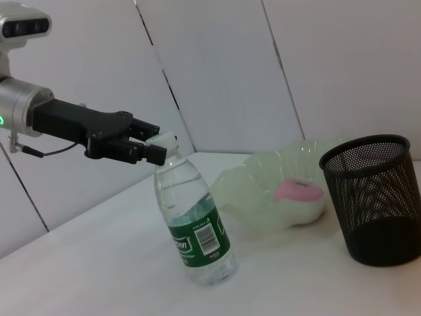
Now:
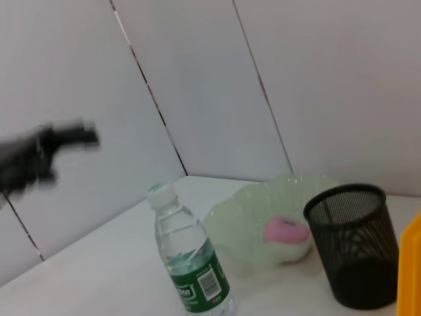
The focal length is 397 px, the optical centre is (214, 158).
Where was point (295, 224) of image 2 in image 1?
[308, 185]
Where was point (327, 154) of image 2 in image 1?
[344, 118]
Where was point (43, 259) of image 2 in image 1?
[47, 230]
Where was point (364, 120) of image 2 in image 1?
[385, 77]
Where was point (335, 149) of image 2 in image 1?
[353, 112]
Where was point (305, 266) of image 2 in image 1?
[318, 229]
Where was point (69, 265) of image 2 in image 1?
[73, 235]
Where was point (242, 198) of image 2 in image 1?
[252, 164]
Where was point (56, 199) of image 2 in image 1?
[62, 170]
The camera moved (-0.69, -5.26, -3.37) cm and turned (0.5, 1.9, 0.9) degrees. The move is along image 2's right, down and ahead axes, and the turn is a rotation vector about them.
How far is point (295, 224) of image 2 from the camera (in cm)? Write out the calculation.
In image 1: (308, 185)
Lens distortion: small
Without the rotation = (308, 185) rotated by (-0.5, -1.9, -0.9) degrees = (295, 187)
Parallax in y = 187 - 224 = -37 px
Pixels from centre = 187 - 158 = 29 px
Depth = (focal length × move down - pixels from centre × move ahead) / parallax = (397 × (-5.26) - 29 × (-3.37)) / (-37) = (-2088.22 - (-97.73)) / (-37) = -1990.49 / (-37) = 53.8 cm
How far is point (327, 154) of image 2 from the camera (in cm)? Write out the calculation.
In image 1: (344, 118)
Lens distortion: small
Without the rotation = (344, 118) rotated by (-0.5, -1.9, -0.9) degrees = (329, 120)
Parallax in y = 120 - 154 = -34 px
Pixels from centre = 120 - 158 = -38 px
Depth = (focal length × move down - pixels from centre × move ahead) / parallax = (397 × (-5.26) - (-38) × (-3.37)) / (-34) = (-2088.22 - 128.06) / (-34) = -2216.28 / (-34) = 65.2 cm
